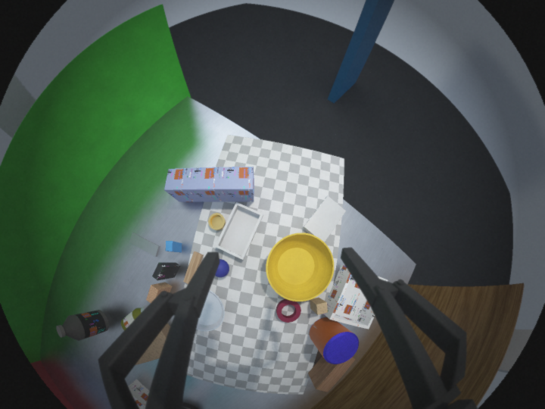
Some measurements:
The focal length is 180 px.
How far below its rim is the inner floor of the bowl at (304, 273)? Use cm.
5.1

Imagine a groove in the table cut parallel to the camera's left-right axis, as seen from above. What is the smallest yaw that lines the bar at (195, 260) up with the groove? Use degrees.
71

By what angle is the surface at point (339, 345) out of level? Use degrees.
0

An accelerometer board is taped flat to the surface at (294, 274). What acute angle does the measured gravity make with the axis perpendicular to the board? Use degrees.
0

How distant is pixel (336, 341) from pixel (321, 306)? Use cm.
8.3

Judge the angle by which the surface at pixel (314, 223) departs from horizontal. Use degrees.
1

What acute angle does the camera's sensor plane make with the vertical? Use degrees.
73

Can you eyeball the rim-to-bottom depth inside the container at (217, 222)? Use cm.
1.3

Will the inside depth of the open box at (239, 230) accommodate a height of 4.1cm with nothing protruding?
No

